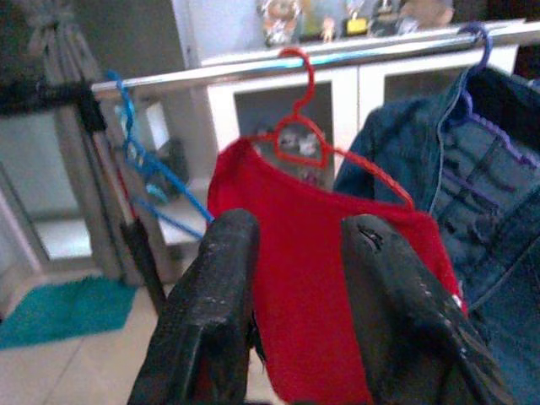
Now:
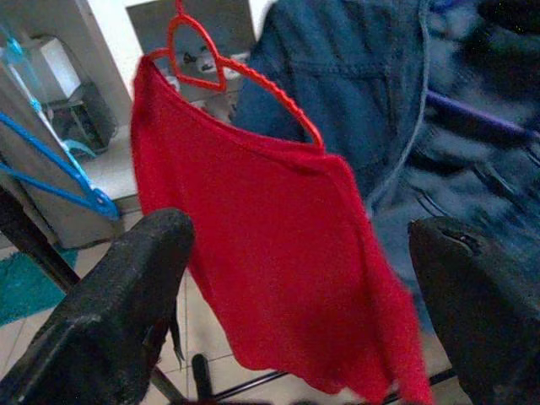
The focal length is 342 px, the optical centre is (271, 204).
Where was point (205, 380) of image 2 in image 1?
out of view
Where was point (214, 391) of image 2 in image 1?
out of view
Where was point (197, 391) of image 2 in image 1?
out of view
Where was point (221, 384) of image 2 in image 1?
out of view
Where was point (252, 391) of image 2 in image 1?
out of view
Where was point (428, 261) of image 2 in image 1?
on the gripper
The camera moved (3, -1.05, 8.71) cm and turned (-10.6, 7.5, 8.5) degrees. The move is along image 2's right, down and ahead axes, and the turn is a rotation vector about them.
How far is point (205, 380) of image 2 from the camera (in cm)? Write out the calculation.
Match in image 1: out of view, so can't triangulate
Depth ≈ 82.3 cm
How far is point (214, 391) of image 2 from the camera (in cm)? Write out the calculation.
Match in image 1: out of view, so can't triangulate
Depth ≈ 81.4 cm
